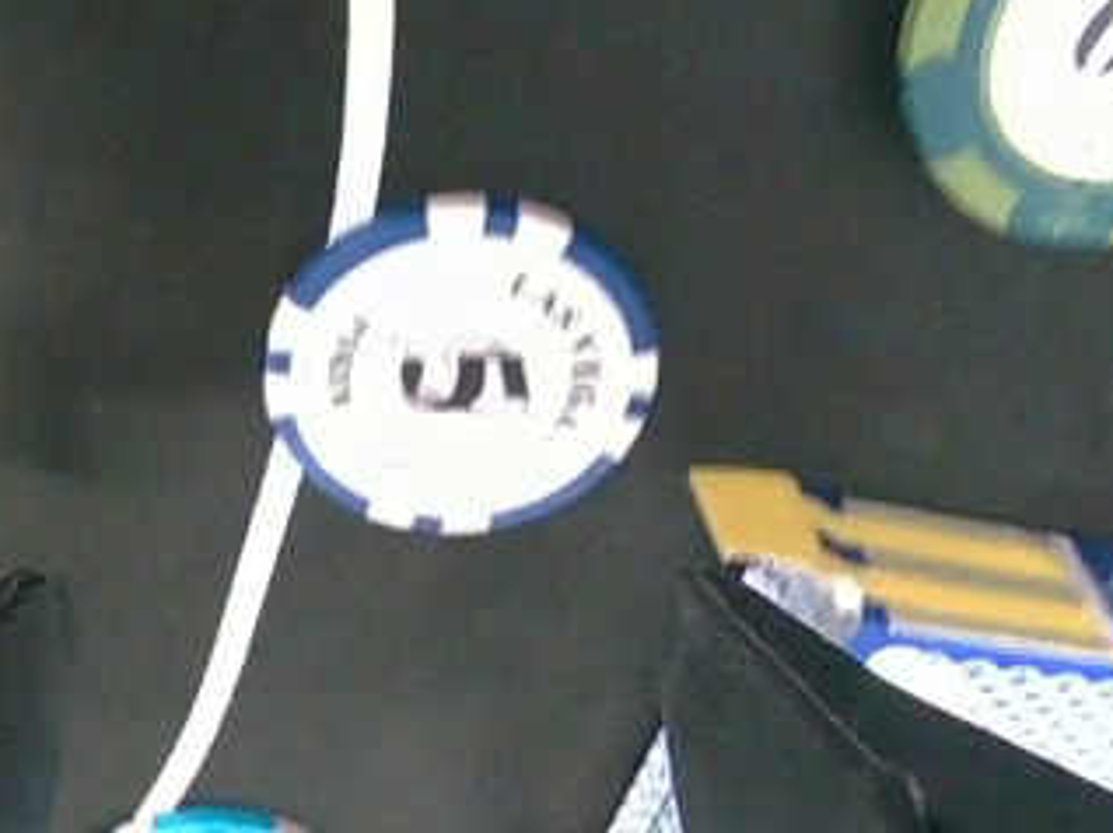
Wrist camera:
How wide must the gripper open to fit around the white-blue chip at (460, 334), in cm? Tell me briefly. Probably around 3.9 centimeters.
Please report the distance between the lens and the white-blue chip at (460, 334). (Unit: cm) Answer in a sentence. It's 15.1 centimeters away.
